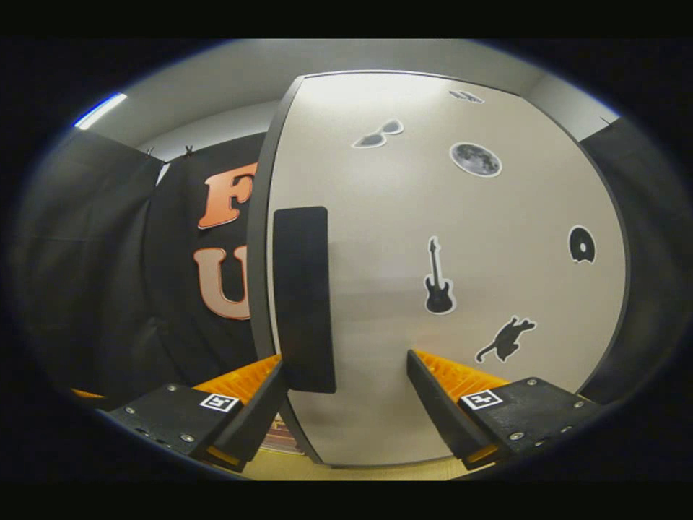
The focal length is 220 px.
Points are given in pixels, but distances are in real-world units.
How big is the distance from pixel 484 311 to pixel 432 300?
4.9 cm

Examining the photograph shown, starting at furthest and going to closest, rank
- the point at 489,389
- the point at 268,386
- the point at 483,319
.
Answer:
the point at 483,319 → the point at 268,386 → the point at 489,389

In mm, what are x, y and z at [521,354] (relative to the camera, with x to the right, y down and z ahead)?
(167, 96, 131)

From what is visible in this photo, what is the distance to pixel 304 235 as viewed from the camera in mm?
120

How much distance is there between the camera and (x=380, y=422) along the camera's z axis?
140 mm

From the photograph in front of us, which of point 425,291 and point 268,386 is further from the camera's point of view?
point 425,291

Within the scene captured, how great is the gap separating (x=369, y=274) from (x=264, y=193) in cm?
11.0

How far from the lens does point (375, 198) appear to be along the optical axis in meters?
0.159

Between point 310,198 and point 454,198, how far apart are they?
0.114m

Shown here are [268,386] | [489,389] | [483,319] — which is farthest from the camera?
[483,319]

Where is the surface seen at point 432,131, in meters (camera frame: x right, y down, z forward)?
(0.084, -0.149, 0.164)

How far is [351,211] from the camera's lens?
0.521 feet

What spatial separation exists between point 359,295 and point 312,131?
17.8cm

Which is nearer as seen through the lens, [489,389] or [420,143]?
[489,389]

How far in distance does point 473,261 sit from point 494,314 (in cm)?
5.4

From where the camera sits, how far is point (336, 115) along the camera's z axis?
0.175 meters

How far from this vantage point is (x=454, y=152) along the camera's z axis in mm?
159

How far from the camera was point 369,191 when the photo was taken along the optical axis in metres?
0.160

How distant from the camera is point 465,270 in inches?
5.80

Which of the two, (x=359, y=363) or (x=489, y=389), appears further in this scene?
(x=359, y=363)

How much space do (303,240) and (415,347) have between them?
0.117 m

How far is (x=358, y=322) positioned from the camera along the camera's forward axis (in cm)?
15.0

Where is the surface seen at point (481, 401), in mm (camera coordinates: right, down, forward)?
(56, 64, 55)
